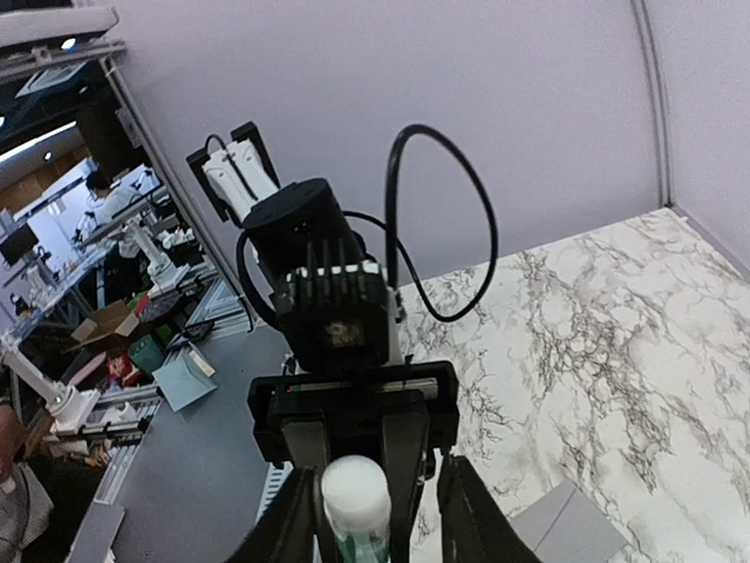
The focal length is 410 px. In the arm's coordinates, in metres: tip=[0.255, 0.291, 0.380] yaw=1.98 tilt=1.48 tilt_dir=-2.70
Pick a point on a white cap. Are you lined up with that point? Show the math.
White cap: at (353, 483)
Going straight down, the gripper lands at: (377, 495)
Error right in the picture ≈ -0.006 m
Error up in the picture ≈ 0.002 m
Picture right, in the arm's axes = (cos(yaw), sin(yaw)) = (cos(1.98), sin(1.98)) = (-0.398, 0.917)
Picture up, in the arm's axes = (-sin(yaw), cos(yaw)) = (-0.917, -0.398)
Move = error right × picture right + error up × picture up = -0.006 × (-0.398, 0.917) + 0.002 × (-0.917, -0.398) = (0.001, -0.006) m
Target = tip + move = (0.255, 0.291) + (0.001, -0.006) = (0.256, 0.285) m
Length of the move = √(0.001² + (-0.006)²) = 0.006 m
Lined up (within 0.02 m)? 0.006 < 0.02, so yes
